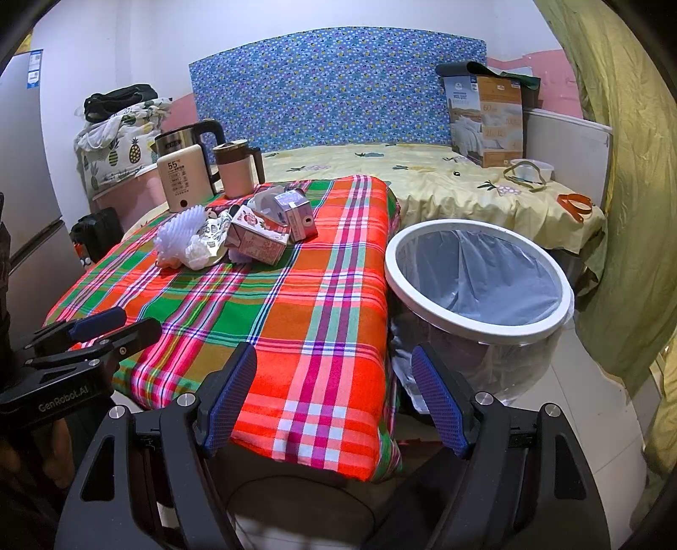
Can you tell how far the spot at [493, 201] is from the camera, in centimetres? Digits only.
64.6
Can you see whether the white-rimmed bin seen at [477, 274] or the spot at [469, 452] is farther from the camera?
white-rimmed bin seen at [477, 274]
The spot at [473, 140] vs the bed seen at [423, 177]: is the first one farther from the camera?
yep
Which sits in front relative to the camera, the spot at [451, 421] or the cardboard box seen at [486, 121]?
spot at [451, 421]
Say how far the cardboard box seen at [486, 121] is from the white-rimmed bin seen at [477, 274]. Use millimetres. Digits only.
1082
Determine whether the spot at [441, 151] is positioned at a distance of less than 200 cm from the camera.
yep
